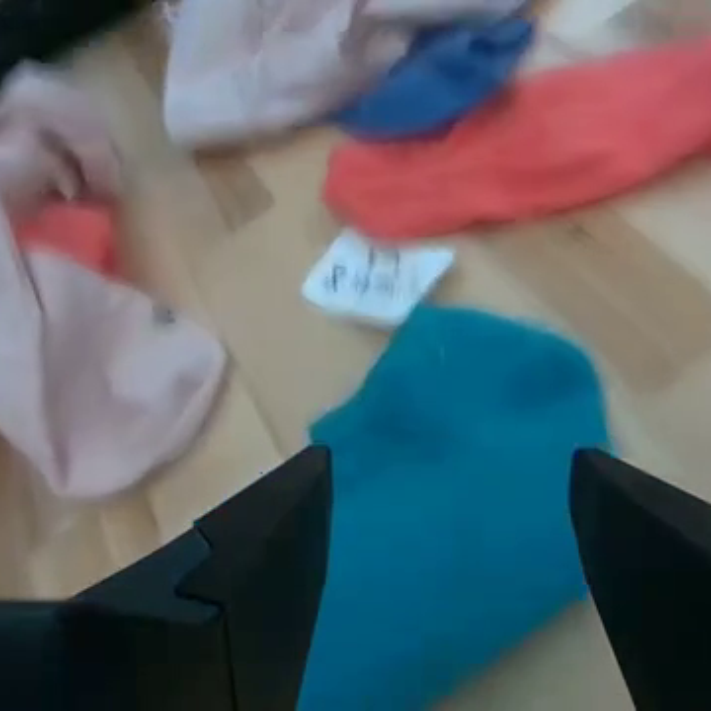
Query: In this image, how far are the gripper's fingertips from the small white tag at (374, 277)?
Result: It's 0.123 m.
